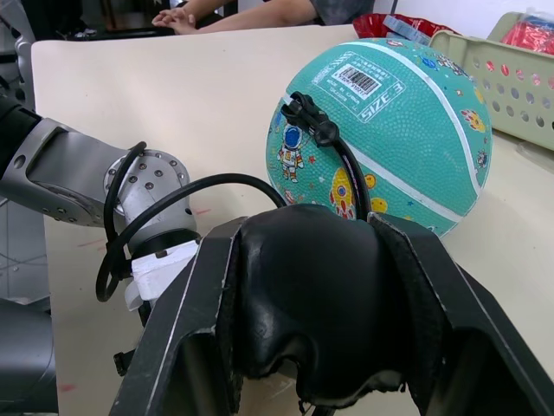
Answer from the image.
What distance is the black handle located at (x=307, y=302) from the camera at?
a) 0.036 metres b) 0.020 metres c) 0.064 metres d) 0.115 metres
c

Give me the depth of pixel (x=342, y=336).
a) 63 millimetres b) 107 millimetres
a

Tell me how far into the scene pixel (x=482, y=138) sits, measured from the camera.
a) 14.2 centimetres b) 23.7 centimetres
b

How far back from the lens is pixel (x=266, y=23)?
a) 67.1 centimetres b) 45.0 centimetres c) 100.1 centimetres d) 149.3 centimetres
c

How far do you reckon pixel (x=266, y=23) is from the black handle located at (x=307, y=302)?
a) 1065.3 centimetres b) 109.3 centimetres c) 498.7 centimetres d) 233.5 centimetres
b

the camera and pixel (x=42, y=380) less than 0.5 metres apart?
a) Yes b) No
a

